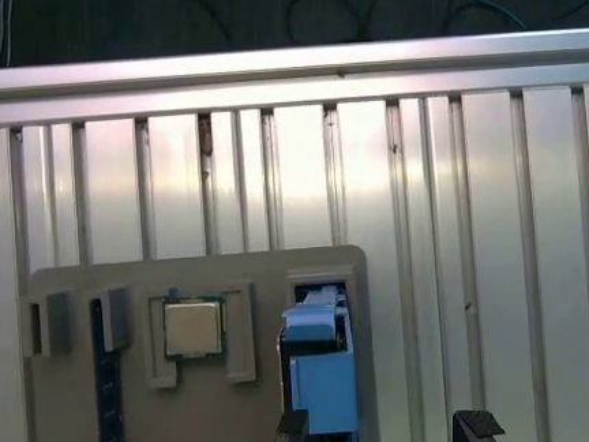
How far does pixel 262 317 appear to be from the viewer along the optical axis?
0.332 m

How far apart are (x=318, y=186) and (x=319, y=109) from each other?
4.9 centimetres

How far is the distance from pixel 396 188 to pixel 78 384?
0.756 feet

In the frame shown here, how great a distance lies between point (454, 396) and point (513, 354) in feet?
0.150

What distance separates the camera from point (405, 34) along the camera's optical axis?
3.885 ft

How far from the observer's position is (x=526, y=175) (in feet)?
1.096

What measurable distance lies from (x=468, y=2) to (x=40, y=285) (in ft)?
3.685

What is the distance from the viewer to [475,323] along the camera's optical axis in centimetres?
33.6

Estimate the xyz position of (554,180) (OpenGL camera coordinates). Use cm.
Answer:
(16.6, 2.6, -33.0)

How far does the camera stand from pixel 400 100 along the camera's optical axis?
1.118 ft

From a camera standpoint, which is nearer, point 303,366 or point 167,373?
point 303,366

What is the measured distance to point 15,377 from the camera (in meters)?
0.353

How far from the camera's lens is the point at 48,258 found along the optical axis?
0.355 metres

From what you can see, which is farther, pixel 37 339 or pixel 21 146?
pixel 21 146

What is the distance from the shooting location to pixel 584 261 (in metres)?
0.326

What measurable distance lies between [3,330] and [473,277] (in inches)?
11.76

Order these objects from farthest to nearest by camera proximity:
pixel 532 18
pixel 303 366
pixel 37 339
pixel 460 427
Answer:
pixel 532 18 → pixel 37 339 → pixel 303 366 → pixel 460 427

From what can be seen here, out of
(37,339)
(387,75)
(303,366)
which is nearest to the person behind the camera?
(303,366)

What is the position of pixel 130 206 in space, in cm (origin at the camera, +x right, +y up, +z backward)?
(-10.3, 0.9, -35.2)

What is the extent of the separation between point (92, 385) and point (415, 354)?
200mm

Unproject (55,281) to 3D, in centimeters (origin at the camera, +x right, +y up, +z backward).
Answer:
(-14.6, -3.7, -34.6)

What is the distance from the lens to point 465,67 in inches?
13.47

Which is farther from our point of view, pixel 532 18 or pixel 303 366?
pixel 532 18
